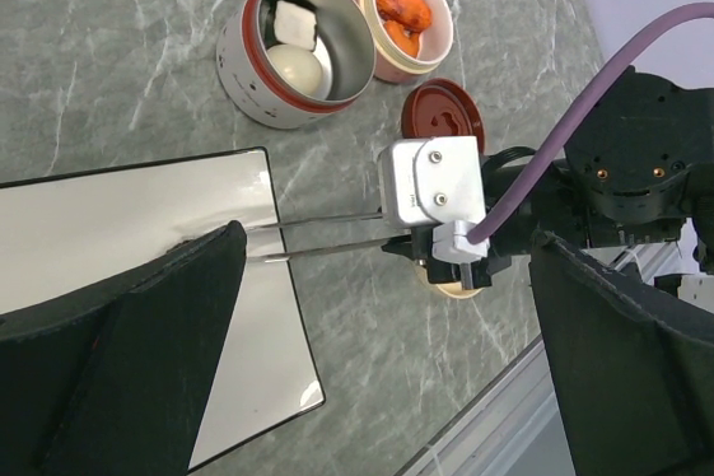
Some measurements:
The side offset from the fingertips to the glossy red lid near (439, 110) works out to 40 millimeters right.
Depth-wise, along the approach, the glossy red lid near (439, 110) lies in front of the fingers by 346 millimeters.
